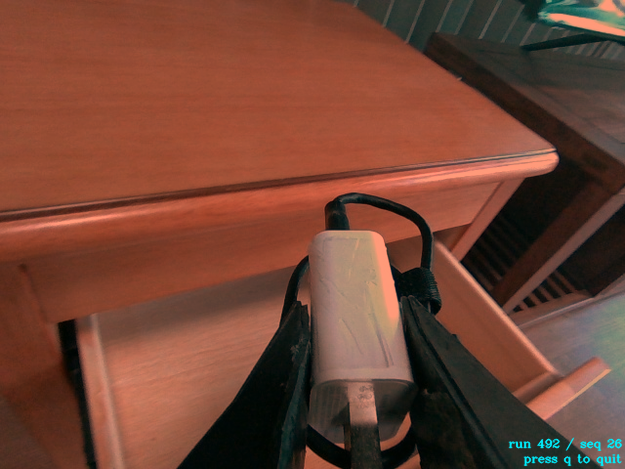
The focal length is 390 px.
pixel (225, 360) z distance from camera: 35.5 centimetres.
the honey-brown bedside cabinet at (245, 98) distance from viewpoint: 28.4 centimetres.
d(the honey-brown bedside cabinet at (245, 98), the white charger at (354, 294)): 23.2 centimetres.
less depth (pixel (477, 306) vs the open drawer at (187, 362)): The open drawer at (187, 362).
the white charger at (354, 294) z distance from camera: 9.1 centimetres.
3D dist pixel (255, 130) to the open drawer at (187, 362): 21.5 centimetres.
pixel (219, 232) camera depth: 24.6 centimetres.
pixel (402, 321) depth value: 9.1 centimetres.
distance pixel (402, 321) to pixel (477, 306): 34.3 centimetres.
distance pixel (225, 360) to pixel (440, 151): 26.0 centimetres.
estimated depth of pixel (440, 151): 31.0 centimetres.
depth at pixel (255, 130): 25.5 centimetres.
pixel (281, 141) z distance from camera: 25.4 centimetres.
